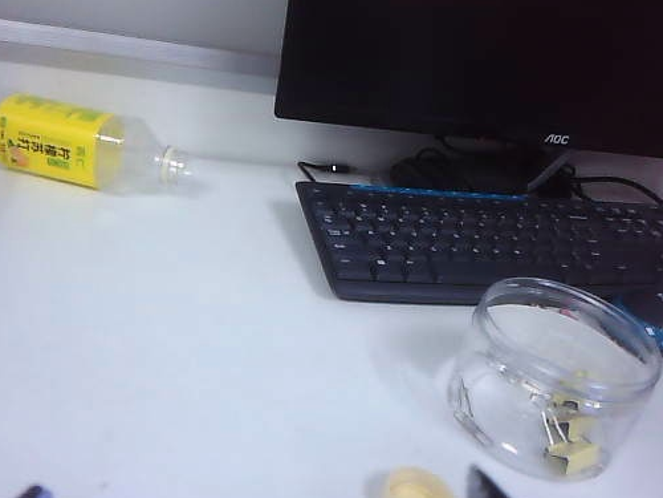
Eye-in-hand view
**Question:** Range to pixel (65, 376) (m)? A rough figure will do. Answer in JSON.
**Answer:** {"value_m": 0.31}

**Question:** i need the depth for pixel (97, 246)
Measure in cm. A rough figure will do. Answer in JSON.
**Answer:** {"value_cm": 42}

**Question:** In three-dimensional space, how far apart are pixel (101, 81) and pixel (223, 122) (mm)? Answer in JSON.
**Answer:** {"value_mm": 115}

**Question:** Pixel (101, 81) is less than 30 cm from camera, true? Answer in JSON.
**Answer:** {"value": false}

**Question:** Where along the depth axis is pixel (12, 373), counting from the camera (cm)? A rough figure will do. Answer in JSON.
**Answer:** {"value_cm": 31}

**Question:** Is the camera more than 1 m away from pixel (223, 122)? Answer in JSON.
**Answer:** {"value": false}

